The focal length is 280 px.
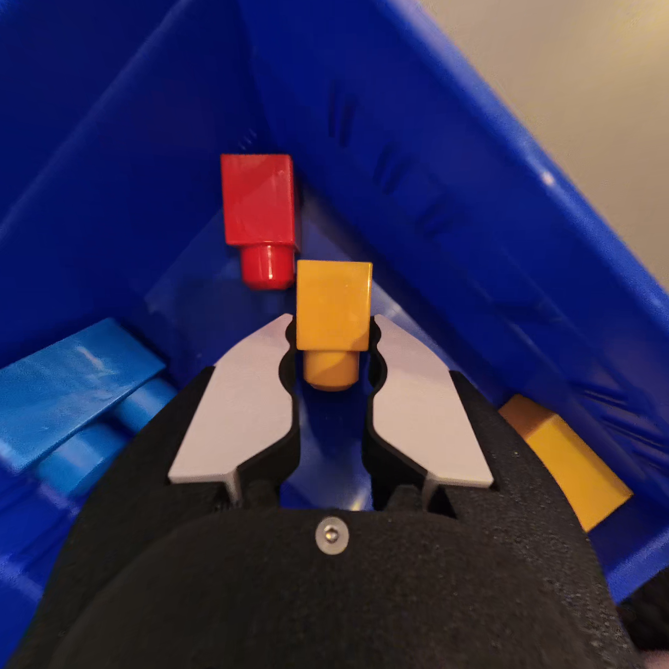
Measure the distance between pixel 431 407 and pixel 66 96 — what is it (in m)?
0.129

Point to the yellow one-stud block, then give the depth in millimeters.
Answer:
(332, 308), 125 millimeters

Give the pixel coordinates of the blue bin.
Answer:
[455, 216]

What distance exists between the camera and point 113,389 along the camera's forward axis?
0.132 meters

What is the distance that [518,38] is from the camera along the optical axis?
0.486ft

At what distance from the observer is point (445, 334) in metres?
0.167

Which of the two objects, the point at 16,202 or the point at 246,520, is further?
the point at 16,202

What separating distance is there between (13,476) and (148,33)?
0.174m

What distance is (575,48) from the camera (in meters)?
0.149

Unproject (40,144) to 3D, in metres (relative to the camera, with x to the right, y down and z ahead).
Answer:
(-0.081, -0.053, 0.079)

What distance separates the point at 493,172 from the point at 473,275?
1.84 inches

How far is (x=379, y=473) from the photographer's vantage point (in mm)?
74

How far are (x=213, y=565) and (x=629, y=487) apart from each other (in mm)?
204

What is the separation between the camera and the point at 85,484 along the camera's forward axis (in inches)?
4.70

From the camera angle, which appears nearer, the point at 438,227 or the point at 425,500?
the point at 425,500

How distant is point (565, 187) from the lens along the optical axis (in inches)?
2.44

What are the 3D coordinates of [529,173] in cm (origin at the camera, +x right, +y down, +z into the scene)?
(4.4, -3.6, 6.3)

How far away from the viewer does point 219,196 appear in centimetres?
15.1

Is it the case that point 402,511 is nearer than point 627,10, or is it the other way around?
point 402,511
